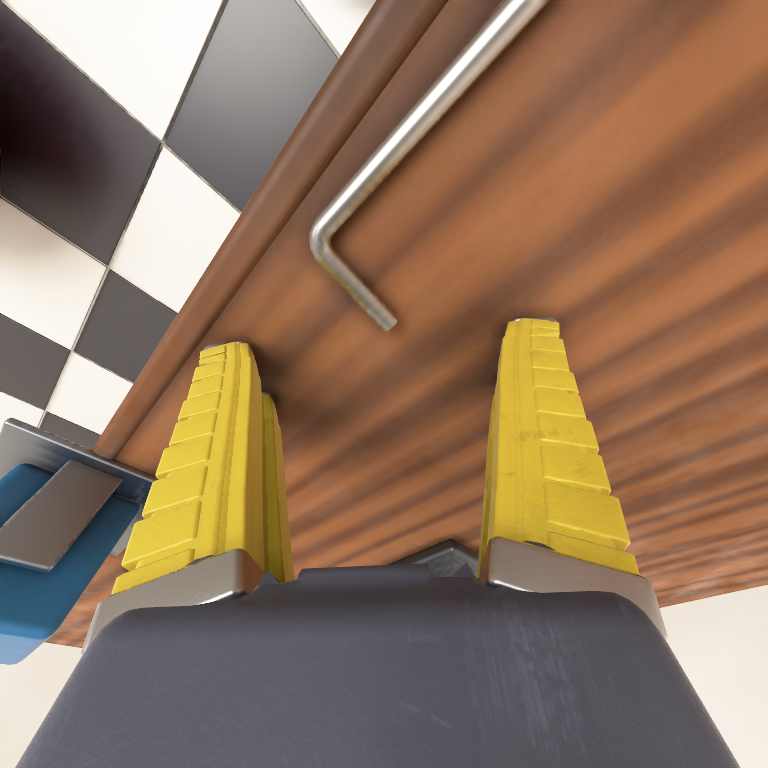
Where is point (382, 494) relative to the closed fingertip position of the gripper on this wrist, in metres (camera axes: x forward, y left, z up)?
(0.071, -0.001, -0.088)

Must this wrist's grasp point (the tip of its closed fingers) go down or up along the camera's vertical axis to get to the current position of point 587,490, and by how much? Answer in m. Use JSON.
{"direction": "down", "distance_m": 0.030}

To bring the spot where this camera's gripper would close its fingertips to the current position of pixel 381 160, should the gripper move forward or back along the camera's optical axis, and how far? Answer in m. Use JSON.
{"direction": "back", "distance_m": 0.054}

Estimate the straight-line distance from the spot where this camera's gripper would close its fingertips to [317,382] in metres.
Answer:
0.034

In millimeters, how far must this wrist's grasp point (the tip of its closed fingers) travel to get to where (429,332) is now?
29

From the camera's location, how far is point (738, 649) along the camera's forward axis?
477 millimetres

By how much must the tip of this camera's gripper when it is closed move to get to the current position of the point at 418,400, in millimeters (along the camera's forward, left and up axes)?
(16, -21, -17)

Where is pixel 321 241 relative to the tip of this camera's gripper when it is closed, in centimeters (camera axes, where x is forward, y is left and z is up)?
(-4.0, 2.0, 4.3)

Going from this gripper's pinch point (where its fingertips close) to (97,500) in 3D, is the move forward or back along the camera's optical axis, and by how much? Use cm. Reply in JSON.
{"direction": "forward", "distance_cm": 3.3}

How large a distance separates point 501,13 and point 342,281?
0.081 metres

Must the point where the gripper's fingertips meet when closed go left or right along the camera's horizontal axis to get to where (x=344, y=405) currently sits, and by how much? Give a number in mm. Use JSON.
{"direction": "left", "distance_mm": 20}

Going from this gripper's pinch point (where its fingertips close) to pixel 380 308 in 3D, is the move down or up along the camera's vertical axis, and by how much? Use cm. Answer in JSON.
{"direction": "up", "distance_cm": 2.3}

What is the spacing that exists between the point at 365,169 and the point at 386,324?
54 mm

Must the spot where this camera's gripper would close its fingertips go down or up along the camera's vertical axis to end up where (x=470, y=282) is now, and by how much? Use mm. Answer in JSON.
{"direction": "up", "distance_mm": 34}

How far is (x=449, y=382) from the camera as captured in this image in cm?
15.5

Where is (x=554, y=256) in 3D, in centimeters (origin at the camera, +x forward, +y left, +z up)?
(11.7, -6.7, 5.0)

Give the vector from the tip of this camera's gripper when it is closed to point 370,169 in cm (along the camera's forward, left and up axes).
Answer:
(-5.3, 0.2, 6.0)

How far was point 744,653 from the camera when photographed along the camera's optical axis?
47.1cm

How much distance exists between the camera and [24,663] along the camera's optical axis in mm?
1051
